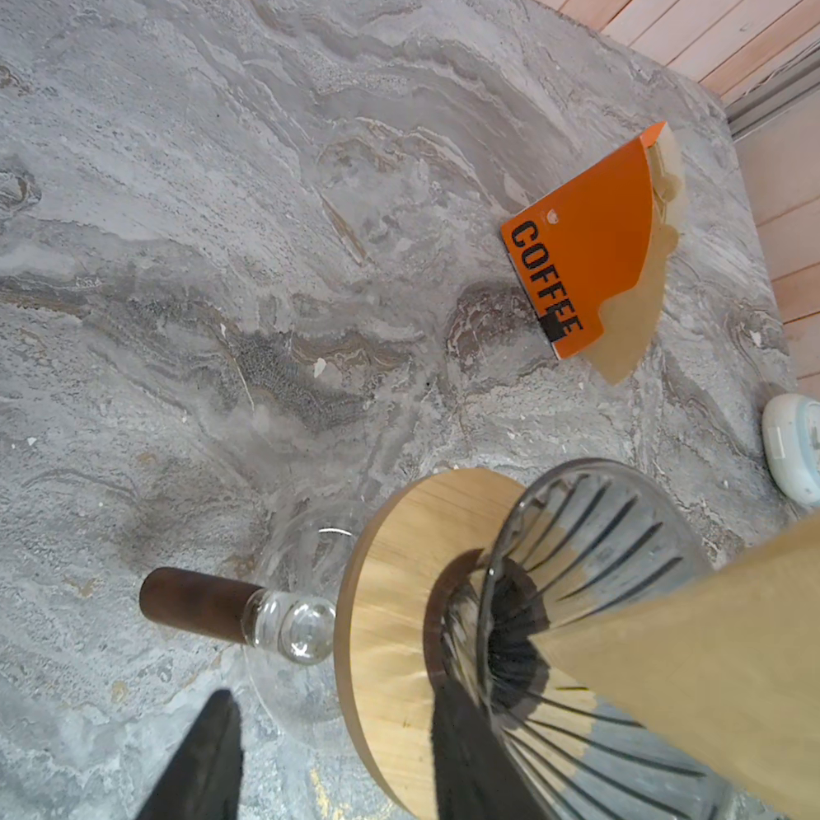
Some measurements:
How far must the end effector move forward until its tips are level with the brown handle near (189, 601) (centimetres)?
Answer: 10.1 centimetres
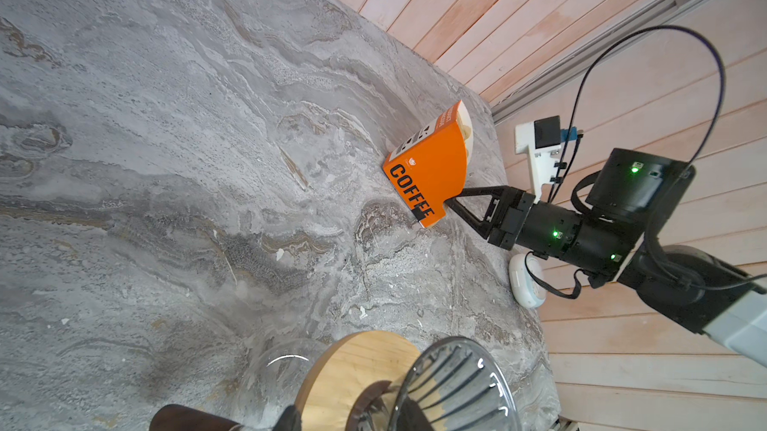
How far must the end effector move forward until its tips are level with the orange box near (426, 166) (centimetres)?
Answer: 32.7 centimetres
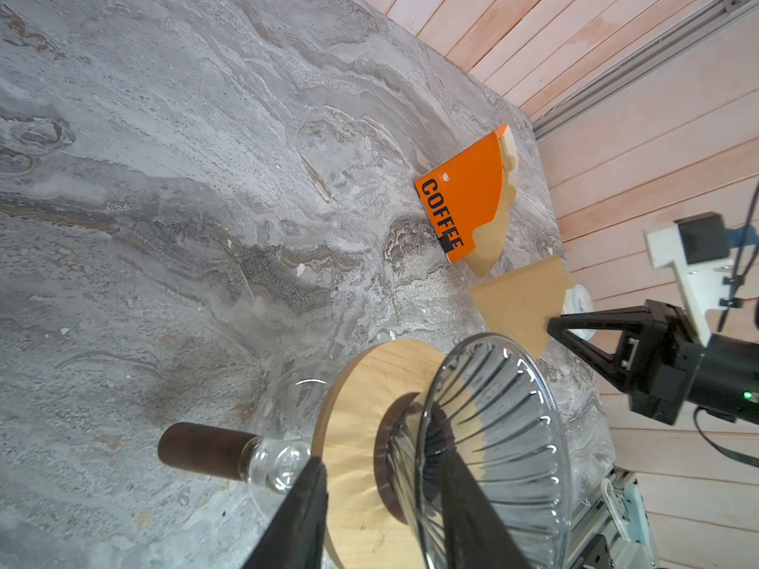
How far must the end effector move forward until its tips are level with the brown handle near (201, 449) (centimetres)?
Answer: 5.6 centimetres
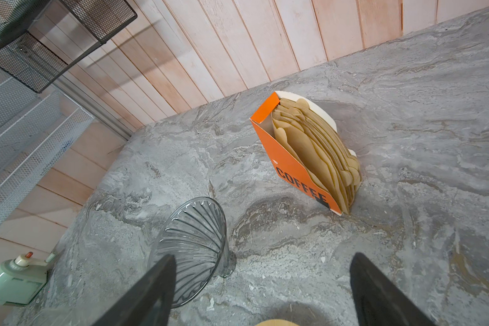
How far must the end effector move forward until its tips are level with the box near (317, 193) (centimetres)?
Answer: 14.4 centimetres
